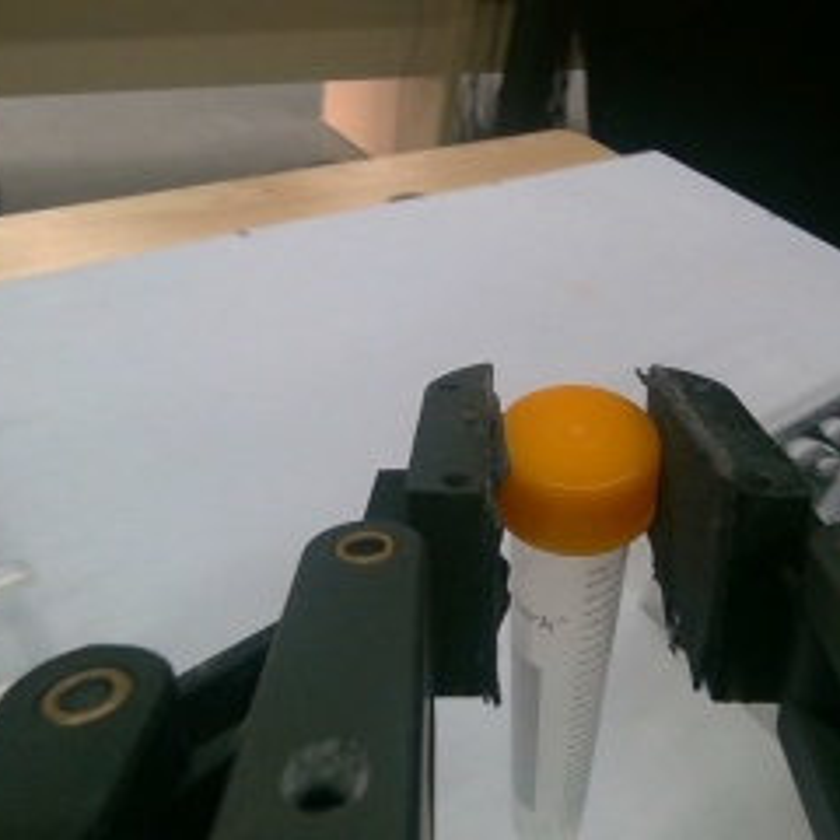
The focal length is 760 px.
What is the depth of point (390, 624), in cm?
6.1
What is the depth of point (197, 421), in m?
0.32
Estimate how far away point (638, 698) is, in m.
0.26
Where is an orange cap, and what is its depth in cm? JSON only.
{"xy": [579, 495], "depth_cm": 8.7}
